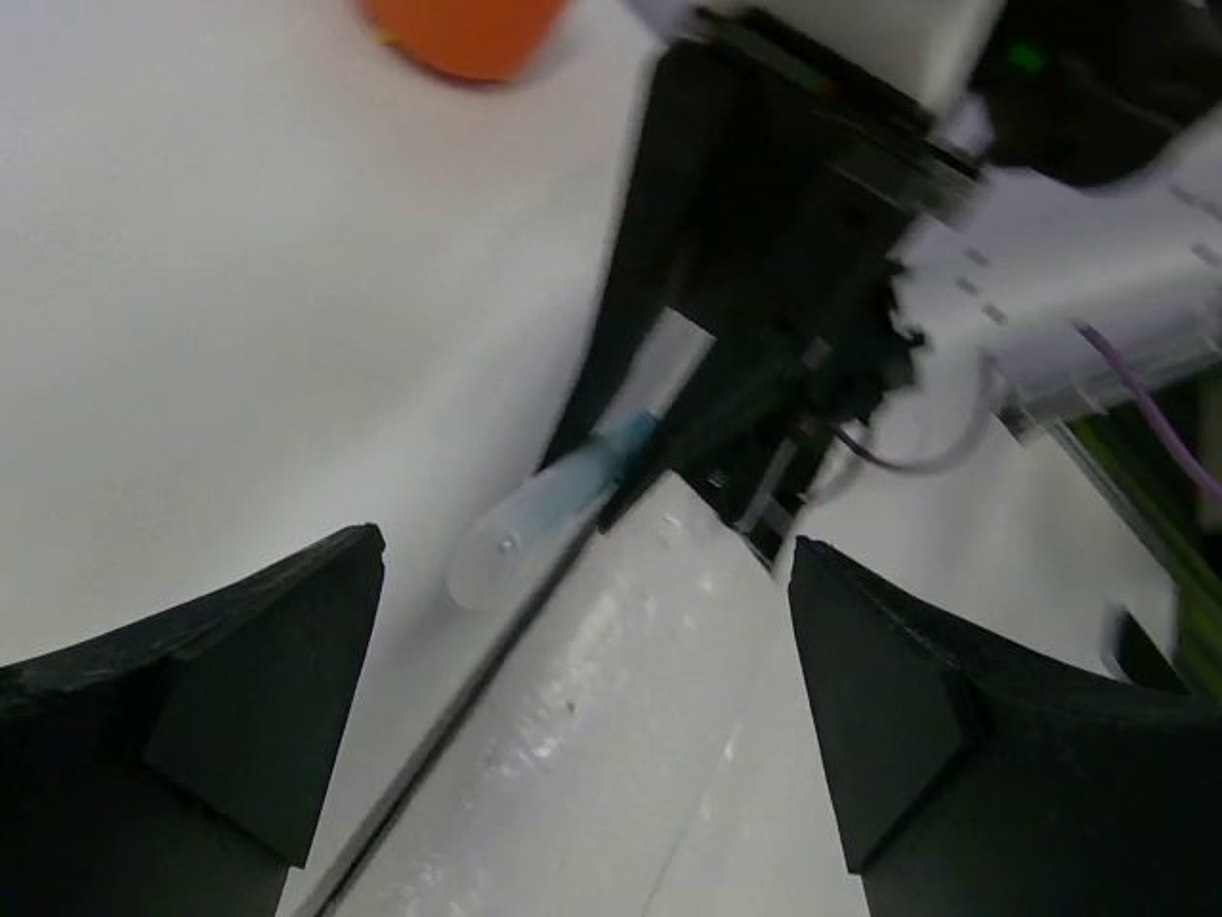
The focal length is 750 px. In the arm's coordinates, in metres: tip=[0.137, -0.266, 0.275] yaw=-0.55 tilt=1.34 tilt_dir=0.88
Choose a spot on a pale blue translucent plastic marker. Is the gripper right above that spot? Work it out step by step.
Pale blue translucent plastic marker: at (516, 543)
Where the gripper would land: (315, 692)
Gap right in the image: about 0.002 m
Gap up in the image: about 0.012 m
Image right, in the arm's axes = (cos(yaw), sin(yaw)) = (cos(-0.55), sin(-0.55)) = (0.853, -0.523)
Image up, in the arm's axes = (-sin(yaw), cos(yaw)) = (0.523, 0.853)
Move = gap right * image right + gap up * image up = 0.002 * (0.853, -0.523) + 0.012 * (0.523, 0.853) = (0.008, 0.009) m
New position = tip + move = (0.137, -0.266) + (0.008, 0.009) = (0.145, -0.257) m
Length of the move = sqrt(0.008^2 + 0.009^2) = 0.012 m
Lined up (within 0.02 m)? 0.012 < 0.02, so yes
